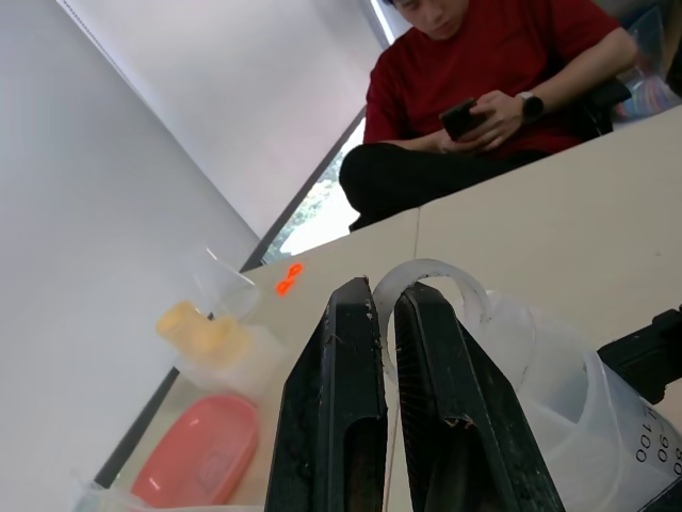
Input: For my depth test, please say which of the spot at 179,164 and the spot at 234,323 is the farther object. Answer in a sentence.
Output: Of the two, the spot at 179,164 and the spot at 234,323, the farther is the spot at 179,164.
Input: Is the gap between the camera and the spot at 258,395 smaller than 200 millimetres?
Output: no
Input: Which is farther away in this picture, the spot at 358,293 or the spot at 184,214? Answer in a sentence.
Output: Looking at the spot at 358,293 and the spot at 184,214, the one further back is the spot at 184,214.
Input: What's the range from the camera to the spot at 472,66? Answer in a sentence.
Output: Measured from the camera, the spot at 472,66 is 1004 millimetres away.
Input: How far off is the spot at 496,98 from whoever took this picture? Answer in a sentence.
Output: The camera is separated from the spot at 496,98 by 875 millimetres.
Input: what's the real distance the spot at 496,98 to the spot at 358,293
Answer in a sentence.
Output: The spot at 496,98 and the spot at 358,293 sit about 919 millimetres from each other.
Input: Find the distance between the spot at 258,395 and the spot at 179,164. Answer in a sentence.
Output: The vector from the spot at 258,395 to the spot at 179,164 has a length of 630 millimetres.
